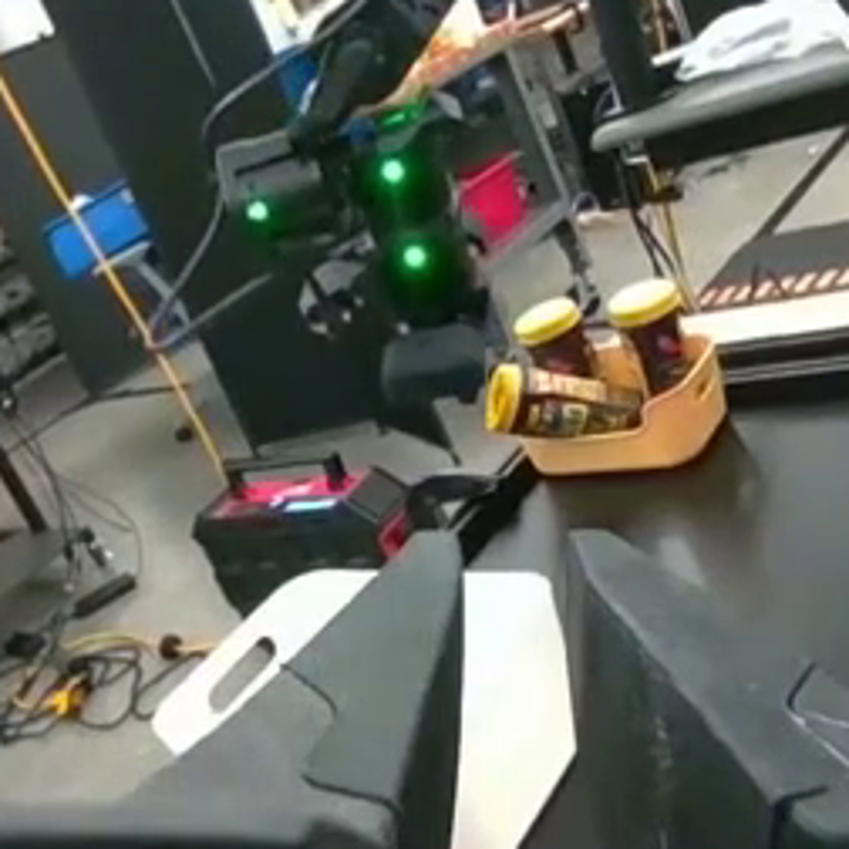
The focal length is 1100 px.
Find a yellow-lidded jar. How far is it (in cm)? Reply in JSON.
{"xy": [648, 304], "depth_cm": 74.0}
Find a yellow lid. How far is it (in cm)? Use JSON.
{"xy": [557, 311], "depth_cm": 78.1}
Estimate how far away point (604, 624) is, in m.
0.09
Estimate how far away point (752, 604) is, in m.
0.59
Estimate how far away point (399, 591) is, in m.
0.09
